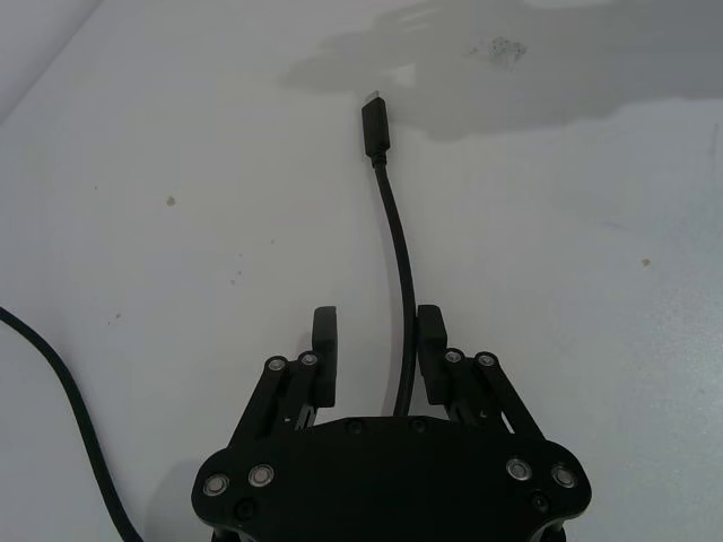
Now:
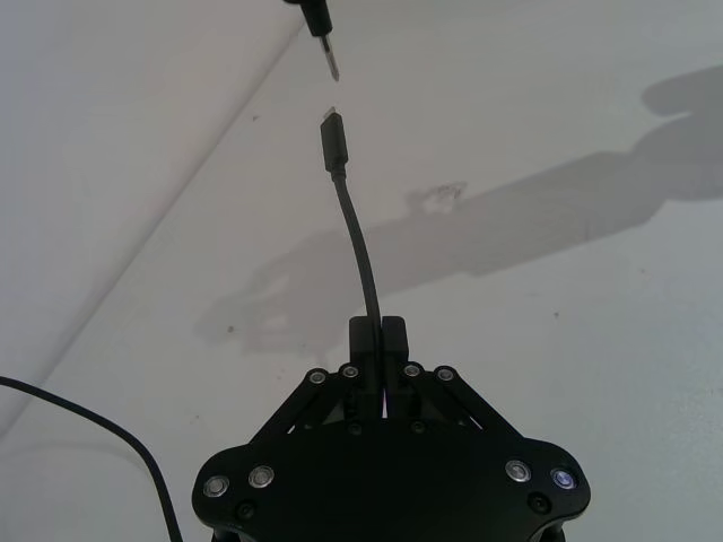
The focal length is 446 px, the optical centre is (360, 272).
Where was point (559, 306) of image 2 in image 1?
[652, 249]
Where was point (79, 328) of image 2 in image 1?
out of view
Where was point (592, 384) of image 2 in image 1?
[685, 372]
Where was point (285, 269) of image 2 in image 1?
[258, 125]
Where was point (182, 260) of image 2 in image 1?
[113, 88]
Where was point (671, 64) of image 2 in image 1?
out of view
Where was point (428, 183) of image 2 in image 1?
[481, 31]
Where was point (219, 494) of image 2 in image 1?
on the gripper
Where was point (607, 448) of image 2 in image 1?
[695, 468]
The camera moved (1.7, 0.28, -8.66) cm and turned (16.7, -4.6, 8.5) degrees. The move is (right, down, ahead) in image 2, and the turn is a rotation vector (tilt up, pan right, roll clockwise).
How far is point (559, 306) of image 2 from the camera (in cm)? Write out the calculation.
Match in image 1: (652, 249)
Lens distortion: small
With the camera's turn undone = (652, 249) rotated by (-16.7, 4.6, -8.5) degrees = (713, 333)
Parallax in x = 713 − 559 = 154 px
Pixels from centre = 713 − 360 = 353 px
Depth = (focal length × move right − pixels from centre × move ahead) / parallax = (446 × 1.7 − 353 × (-8.66)) / 154 = (758.2 − (-3056.98)) / 154 = 3815.18 / 154 = 24.8 cm
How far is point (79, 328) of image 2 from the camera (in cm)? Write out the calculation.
Match in image 1: out of view, so can't triangulate
Estimated depth ≈ 41.8 cm
